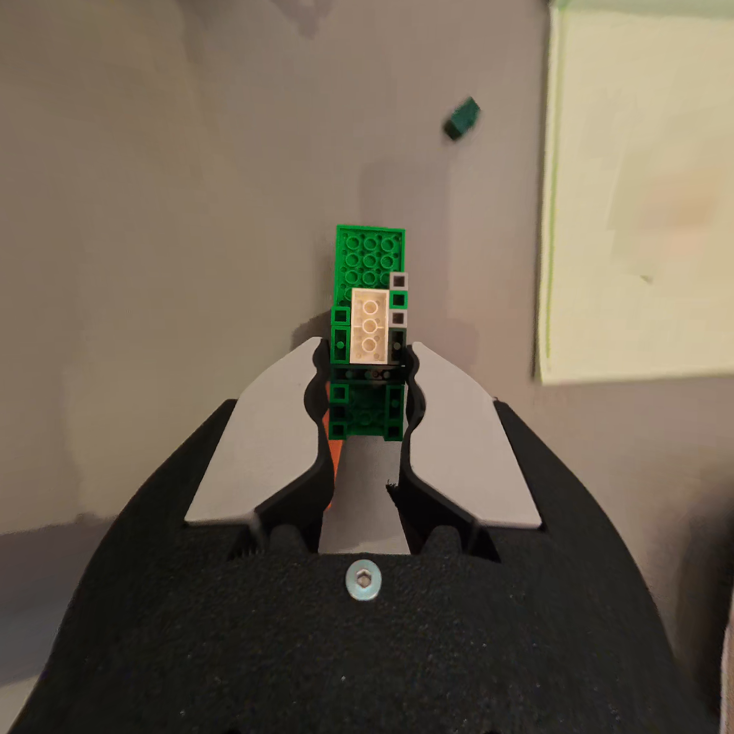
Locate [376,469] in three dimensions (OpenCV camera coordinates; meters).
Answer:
(0.006, 0.061, 0.183)

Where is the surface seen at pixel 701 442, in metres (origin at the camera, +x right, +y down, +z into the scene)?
(0.221, 0.050, 0.203)

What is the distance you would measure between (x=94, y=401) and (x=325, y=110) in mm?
192

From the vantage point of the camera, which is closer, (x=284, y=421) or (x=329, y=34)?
(x=284, y=421)

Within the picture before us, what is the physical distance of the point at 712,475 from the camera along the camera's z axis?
0.207 m

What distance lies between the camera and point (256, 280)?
0.533 ft

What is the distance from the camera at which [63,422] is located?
0.161 m

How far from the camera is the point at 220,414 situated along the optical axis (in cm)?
8.7

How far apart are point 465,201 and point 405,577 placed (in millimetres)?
178

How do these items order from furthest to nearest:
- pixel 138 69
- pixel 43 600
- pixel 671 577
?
pixel 671 577, pixel 43 600, pixel 138 69

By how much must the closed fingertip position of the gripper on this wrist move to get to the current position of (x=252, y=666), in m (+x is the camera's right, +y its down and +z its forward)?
(-0.015, 0.049, -0.103)

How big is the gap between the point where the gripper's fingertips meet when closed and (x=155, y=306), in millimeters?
113

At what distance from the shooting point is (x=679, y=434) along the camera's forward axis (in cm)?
20.1

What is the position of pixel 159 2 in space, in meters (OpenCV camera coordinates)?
(-0.095, -0.168, 0.142)

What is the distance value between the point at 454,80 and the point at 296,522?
214mm

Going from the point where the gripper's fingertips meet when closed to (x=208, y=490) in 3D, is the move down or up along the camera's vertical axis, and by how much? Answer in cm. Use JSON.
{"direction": "down", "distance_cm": 3.6}

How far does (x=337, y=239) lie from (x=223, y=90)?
9.6 cm

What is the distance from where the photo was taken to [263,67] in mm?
150

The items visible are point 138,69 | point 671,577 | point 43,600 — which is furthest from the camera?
point 671,577

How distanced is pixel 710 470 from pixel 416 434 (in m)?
0.256

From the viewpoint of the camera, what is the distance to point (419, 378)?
0.103 metres

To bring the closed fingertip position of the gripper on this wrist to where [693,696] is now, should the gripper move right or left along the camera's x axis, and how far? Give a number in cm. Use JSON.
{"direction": "right", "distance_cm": 24.2}

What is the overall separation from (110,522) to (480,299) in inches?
9.49

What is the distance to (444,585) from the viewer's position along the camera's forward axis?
4.9 centimetres

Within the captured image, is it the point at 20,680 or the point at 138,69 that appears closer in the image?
the point at 138,69

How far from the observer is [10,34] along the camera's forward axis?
0.138 m

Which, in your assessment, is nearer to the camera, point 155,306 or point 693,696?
point 155,306
